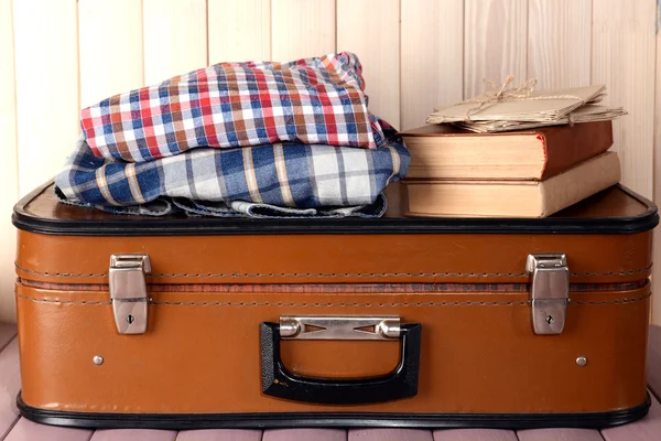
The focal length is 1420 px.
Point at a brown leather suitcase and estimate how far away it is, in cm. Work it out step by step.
Location: (335, 318)
Opposite edges: (18, 318), (648, 318)
Size in the image = 648 - 18 = 630 px
True size ~ 55.0 cm
Depth = focal length * true size / size in the image = 1420 * 55.0 / 630 = 124.0 cm
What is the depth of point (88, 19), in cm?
151.9
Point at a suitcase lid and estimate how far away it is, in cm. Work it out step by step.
Location: (563, 222)
Opposite edges: (12, 222), (656, 217)
Size in the image = sqrt((656 - 12)**2 + (222 - 217)**2) = 644 px
True size ~ 55.7 cm
Depth = focal length * true size / size in the image = 1420 * 55.7 / 644 = 122.8 cm
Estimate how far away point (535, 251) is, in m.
1.23
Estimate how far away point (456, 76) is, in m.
1.53
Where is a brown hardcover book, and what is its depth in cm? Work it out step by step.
Location: (512, 192)
Opposite edges: (409, 205), (618, 179)
Size in the image = sqrt((618 - 409)**2 + (205 - 179)**2) = 211 px
True size ~ 18.7 cm
Depth = focal length * true size / size in the image = 1420 * 18.7 / 211 = 125.8 cm
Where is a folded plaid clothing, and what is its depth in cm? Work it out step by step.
Location: (237, 176)
Opposite edges: (55, 180), (405, 170)
Size in the image = sqrt((405 - 55)**2 + (180 - 170)**2) = 350 px
True size ~ 30.7 cm
Depth = focal length * true size / size in the image = 1420 * 30.7 / 350 = 124.6 cm
